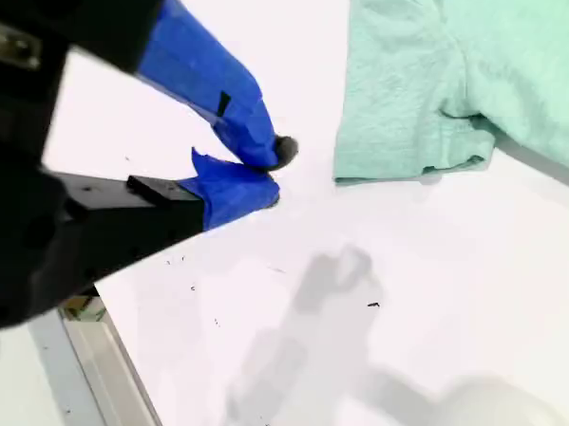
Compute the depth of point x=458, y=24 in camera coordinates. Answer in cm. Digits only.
14.5
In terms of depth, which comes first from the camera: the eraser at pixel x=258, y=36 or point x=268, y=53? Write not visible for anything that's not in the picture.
not visible
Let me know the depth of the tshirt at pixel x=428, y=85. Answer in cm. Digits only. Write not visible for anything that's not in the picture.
15.1
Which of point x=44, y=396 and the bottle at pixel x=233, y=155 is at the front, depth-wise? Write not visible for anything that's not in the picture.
not visible
